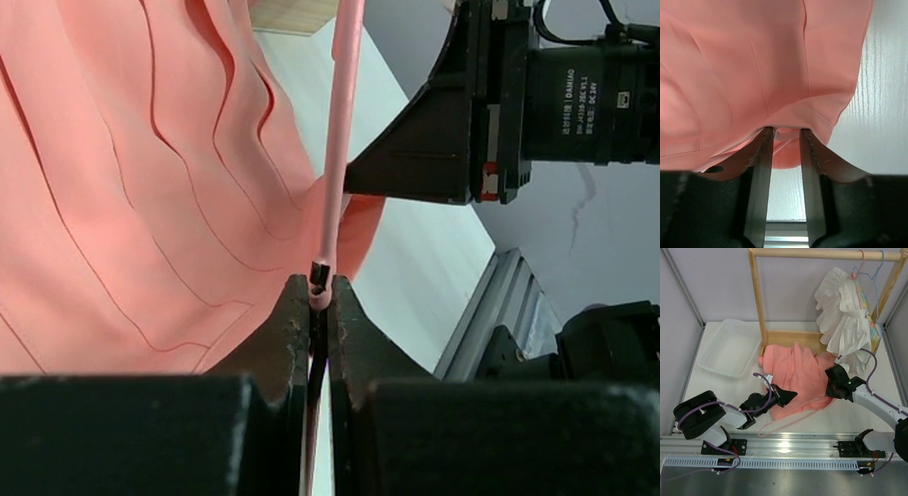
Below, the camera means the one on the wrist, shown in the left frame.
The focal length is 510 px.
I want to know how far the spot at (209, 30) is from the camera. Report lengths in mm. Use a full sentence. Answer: Seen from the camera, the spot at (209, 30) lies at a depth of 291 mm.
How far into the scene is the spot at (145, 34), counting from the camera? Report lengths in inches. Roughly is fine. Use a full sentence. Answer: In this image, the depth of the spot at (145, 34) is roughly 10 in.
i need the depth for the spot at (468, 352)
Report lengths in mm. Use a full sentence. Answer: From the viewpoint of this photo, the spot at (468, 352) is 476 mm away.
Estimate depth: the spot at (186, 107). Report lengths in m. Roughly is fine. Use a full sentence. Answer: The spot at (186, 107) is at a depth of 0.28 m.
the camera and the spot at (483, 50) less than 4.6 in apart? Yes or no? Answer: No.
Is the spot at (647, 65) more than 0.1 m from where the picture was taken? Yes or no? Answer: Yes.
